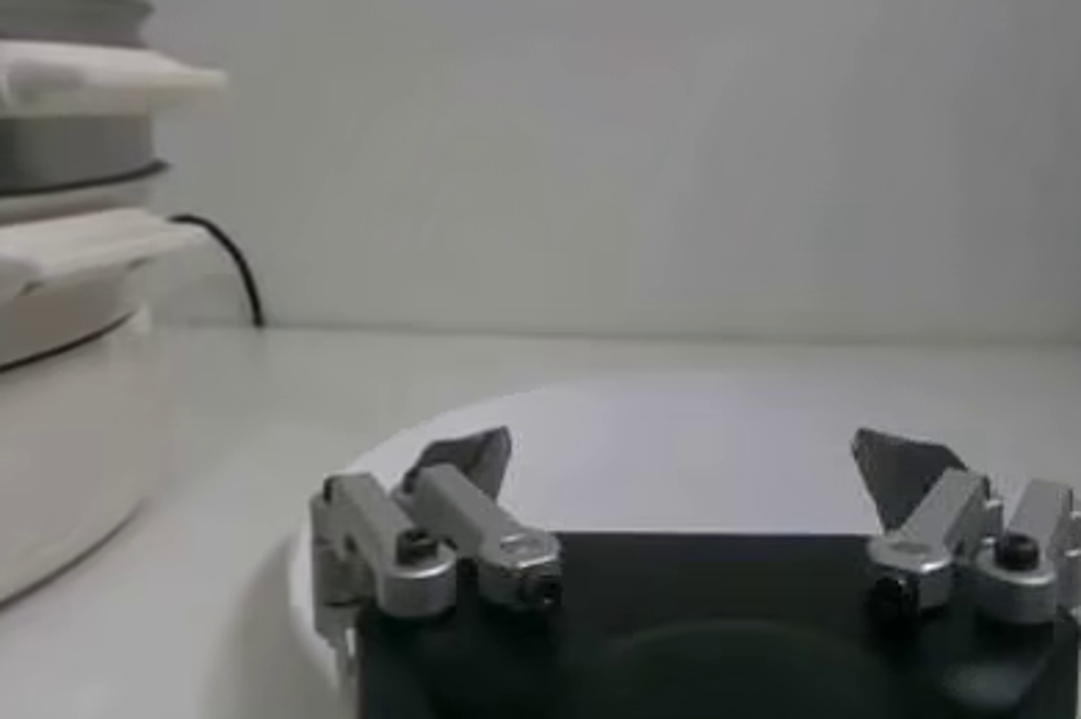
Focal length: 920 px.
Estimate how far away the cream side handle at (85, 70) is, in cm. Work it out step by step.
Real size: about 2.2 cm
Endpoints: (85, 45), (85, 114)
Size in pixels = 114 - 45 = 69 px
Depth = focal length * real size / size in pixels = 920 * 2.2 / 69 = 29.3 cm
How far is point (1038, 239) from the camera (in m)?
0.68
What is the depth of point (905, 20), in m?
0.64
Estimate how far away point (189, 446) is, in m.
0.46
